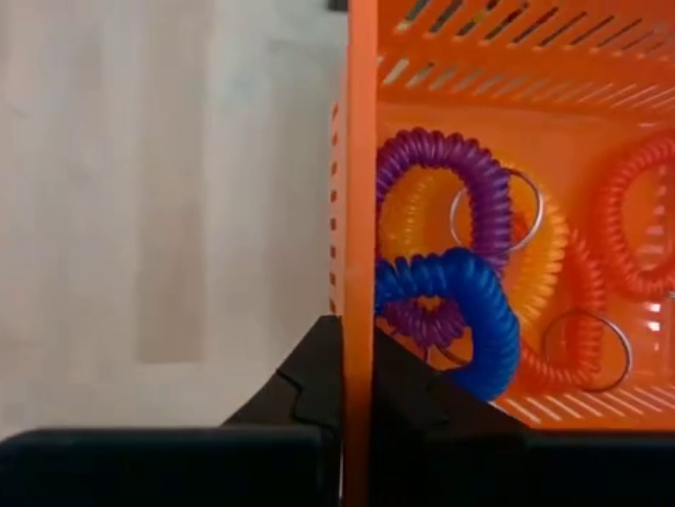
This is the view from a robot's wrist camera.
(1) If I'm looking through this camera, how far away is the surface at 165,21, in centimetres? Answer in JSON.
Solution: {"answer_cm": 33.8}
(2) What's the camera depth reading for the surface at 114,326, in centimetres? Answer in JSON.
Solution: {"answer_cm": 31.3}
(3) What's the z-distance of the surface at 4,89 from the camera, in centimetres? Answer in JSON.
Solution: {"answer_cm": 30.4}
